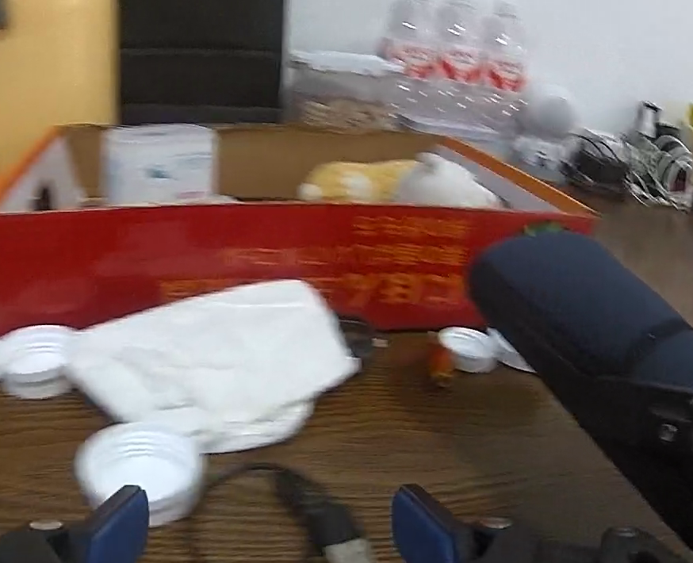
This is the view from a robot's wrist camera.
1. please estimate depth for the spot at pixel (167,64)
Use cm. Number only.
58.0
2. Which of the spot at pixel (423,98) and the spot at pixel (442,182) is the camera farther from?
spot at pixel (423,98)
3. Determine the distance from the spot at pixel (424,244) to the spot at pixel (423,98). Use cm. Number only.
46.9
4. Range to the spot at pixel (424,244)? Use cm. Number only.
29.5
